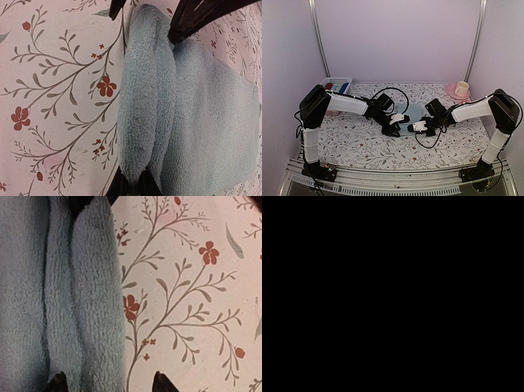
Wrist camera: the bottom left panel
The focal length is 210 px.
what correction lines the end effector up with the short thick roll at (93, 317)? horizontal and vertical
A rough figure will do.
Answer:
1 centimeter to the left / 3 centimeters up
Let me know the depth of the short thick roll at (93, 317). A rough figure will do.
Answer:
10 centimeters
